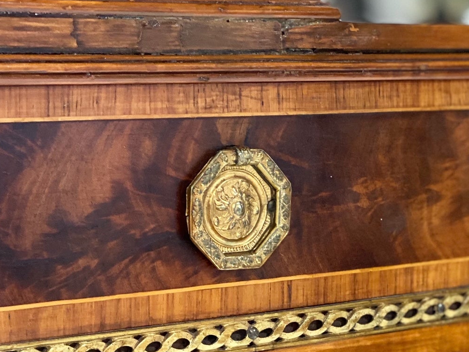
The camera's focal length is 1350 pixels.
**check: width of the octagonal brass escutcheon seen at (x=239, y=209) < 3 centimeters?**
no

